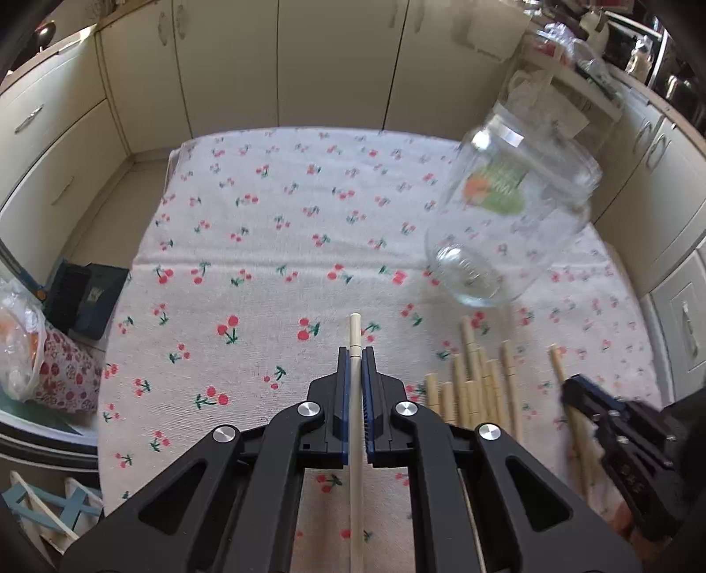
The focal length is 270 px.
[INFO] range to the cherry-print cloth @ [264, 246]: 7.1 inches
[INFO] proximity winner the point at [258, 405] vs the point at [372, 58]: the point at [258, 405]
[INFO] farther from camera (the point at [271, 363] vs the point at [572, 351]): the point at [572, 351]
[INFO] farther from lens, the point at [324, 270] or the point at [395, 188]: the point at [395, 188]
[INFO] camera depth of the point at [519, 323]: 6.8 inches
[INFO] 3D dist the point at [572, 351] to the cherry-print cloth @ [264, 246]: 10.0 inches
